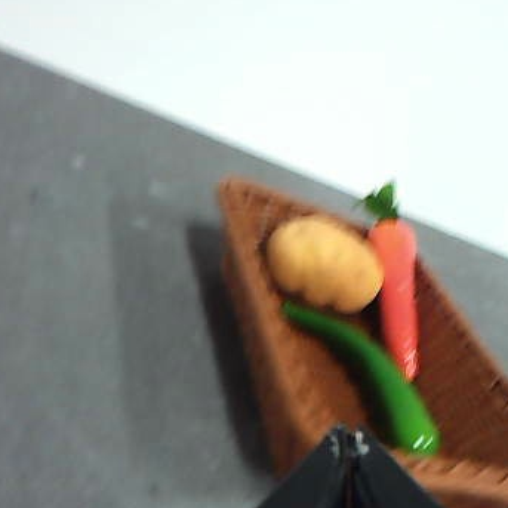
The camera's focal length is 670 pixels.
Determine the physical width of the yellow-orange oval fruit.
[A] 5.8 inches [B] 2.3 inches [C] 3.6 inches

[C] 3.6 inches

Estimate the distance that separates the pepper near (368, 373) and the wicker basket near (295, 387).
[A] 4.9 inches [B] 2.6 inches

[A] 4.9 inches

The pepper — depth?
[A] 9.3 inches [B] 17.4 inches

[B] 17.4 inches

